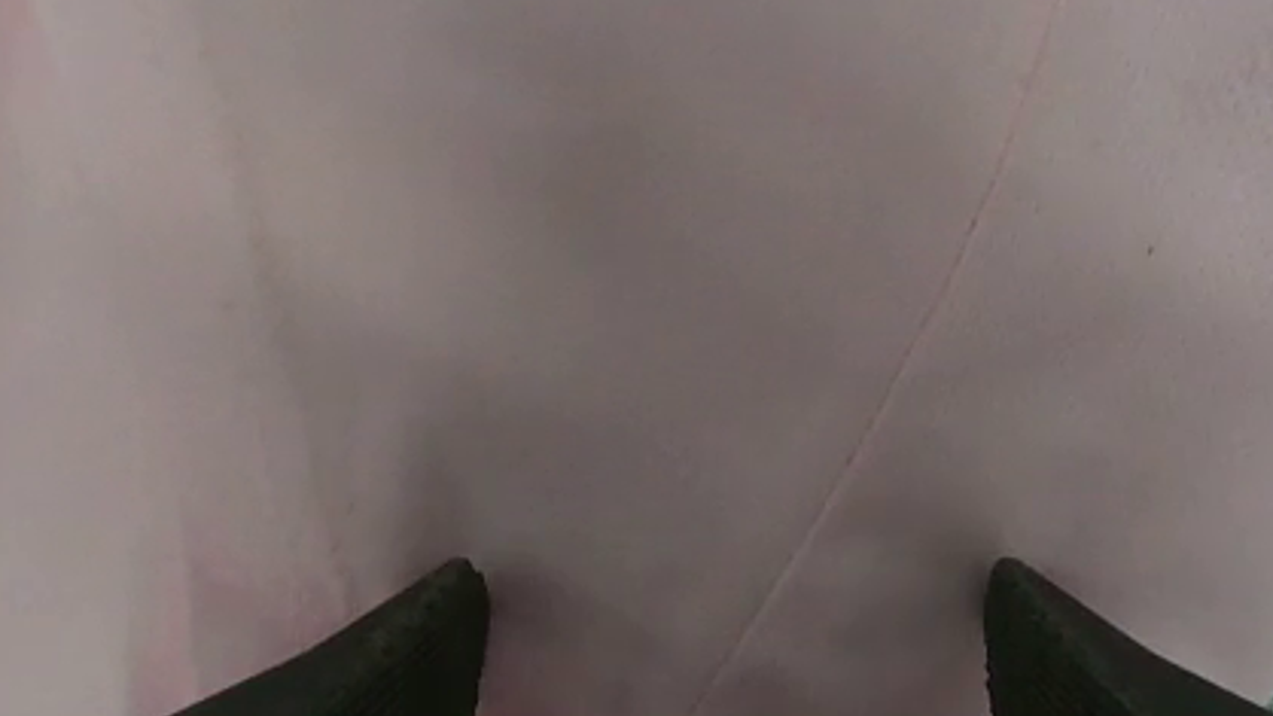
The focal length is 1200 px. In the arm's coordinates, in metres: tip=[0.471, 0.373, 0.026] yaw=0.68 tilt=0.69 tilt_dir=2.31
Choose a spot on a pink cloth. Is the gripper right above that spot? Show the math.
Pink cloth: at (729, 163)
Spot straight below the gripper: (730, 587)
Gap right in the image ≈ -0.001 m
Gap up in the image ≈ 0.052 m
Image right, in the arm's axes = (cos(yaw), sin(yaw)) = (cos(0.68), sin(0.68)) = (0.778, 0.629)
Image up, in the arm's axes = (-sin(yaw), cos(yaw)) = (-0.629, 0.778)
Move = gap right × image right + gap up × image up = -0.001 × (0.778, 0.629) + 0.052 × (-0.629, 0.778) = (-0.033, 0.040) m
Goal = tip + move = (0.471, 0.373) + (-0.033, 0.040) = (0.438, 0.413) m
Length of the move = √((-0.033)² + 0.040²) = 0.052 m
Lined up (within 0.02 m)? 0.052 ≥ 0.02, so no
